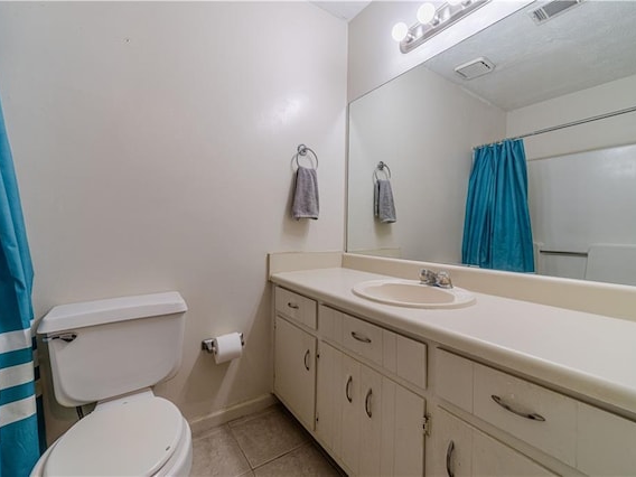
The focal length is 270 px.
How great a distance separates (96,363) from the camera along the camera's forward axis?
1001 mm

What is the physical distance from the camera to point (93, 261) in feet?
3.72

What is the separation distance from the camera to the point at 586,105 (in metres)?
0.91

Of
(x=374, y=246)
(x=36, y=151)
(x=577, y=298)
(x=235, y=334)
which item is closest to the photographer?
(x=577, y=298)

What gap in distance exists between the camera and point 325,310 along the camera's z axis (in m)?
1.16

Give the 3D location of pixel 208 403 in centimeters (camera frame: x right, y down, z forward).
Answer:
(-58, 88, 143)

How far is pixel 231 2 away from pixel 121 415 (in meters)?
1.91

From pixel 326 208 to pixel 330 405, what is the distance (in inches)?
43.3

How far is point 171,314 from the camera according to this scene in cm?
112

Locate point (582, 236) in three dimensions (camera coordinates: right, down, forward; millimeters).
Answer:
(901, -6, 916)

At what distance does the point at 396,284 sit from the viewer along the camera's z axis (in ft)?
4.18

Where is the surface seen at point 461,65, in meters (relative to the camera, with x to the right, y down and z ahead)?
(0.69, -0.83, 1.28)

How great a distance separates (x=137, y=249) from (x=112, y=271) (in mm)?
130

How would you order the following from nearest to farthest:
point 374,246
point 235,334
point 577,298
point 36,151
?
point 577,298 → point 36,151 → point 235,334 → point 374,246

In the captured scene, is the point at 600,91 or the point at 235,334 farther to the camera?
the point at 235,334

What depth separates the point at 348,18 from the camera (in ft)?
5.93

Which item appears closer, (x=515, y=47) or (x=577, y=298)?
(x=577, y=298)

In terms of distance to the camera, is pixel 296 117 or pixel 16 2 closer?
pixel 16 2

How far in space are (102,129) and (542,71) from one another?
178 cm

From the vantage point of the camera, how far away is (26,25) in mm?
1011

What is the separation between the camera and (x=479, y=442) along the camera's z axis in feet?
2.14

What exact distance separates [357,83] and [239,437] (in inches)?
86.2

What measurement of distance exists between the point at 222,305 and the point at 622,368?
144cm
